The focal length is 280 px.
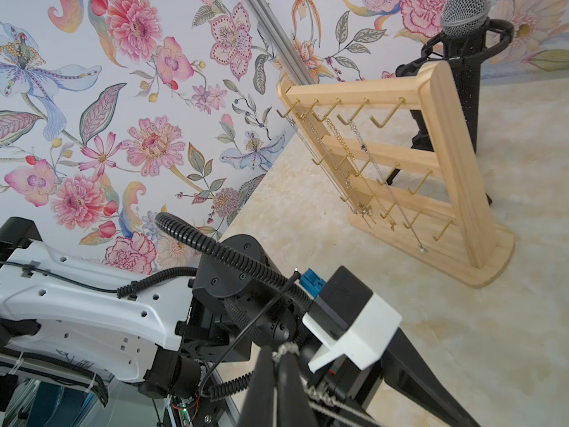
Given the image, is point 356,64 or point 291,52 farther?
point 291,52

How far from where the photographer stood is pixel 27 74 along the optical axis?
54.1 centimetres

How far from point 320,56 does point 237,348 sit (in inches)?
30.30

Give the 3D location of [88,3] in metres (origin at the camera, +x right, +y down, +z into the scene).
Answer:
(-0.423, -0.421, 0.571)

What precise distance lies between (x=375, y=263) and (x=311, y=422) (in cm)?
43.6

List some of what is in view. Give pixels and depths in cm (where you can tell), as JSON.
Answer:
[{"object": "pale wooden jewelry display stand", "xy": [441, 142], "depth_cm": 24.0}, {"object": "black microphone", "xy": [465, 8], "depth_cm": 32.8}, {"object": "thin silver necklace", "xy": [328, 399]}]

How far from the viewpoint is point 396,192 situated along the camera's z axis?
0.41m

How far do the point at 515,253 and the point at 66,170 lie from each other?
2.766 feet

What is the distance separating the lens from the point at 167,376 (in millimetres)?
451

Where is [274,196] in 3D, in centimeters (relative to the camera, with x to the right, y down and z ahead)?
(-3.1, -4.5, 76.8)

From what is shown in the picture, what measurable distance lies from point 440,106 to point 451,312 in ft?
0.88

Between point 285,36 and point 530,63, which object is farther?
point 285,36

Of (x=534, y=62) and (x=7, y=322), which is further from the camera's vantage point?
(x=534, y=62)

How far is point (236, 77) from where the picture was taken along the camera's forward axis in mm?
794

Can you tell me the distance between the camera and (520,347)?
12.39 inches

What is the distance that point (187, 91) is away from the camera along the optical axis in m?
0.73

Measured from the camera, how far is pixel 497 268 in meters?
0.35

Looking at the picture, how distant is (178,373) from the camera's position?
1.595 ft
